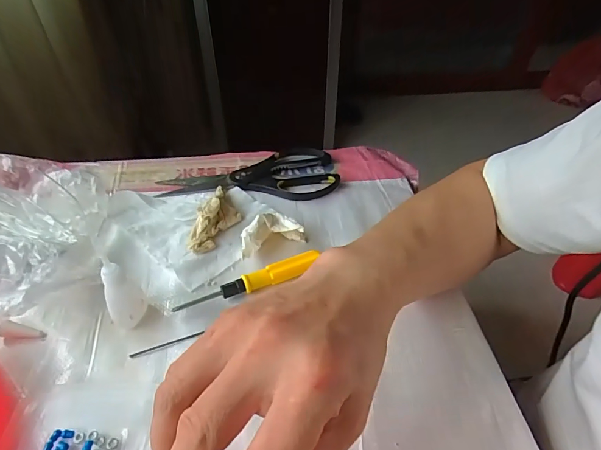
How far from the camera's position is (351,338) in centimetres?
17.5

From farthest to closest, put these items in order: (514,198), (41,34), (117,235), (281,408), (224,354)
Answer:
(41,34)
(117,235)
(514,198)
(224,354)
(281,408)

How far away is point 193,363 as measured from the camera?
0.564ft

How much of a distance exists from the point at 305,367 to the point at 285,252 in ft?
0.828

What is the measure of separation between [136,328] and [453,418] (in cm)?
26.2

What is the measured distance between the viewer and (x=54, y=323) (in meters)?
0.333

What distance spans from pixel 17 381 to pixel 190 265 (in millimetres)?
165

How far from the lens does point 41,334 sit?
325 millimetres

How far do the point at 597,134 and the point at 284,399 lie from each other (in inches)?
10.68

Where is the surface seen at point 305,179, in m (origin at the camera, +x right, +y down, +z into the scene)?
(0.006, -0.057, 0.481)

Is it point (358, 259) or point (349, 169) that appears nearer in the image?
point (358, 259)

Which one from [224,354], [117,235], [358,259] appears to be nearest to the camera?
[224,354]

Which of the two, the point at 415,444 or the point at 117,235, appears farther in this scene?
the point at 117,235

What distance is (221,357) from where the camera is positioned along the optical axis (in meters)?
0.172

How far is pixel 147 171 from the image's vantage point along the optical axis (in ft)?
1.665

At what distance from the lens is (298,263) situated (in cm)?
36.9

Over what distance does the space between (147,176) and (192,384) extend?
1.269ft

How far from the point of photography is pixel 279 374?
0.511 ft

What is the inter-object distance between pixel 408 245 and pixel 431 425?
128 mm

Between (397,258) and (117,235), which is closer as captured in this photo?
(397,258)

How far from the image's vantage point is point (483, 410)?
0.283 meters

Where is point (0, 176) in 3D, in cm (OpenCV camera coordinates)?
(-36.6, -5.9, 45.2)

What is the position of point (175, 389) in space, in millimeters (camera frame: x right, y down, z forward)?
(-54, 72, 166)
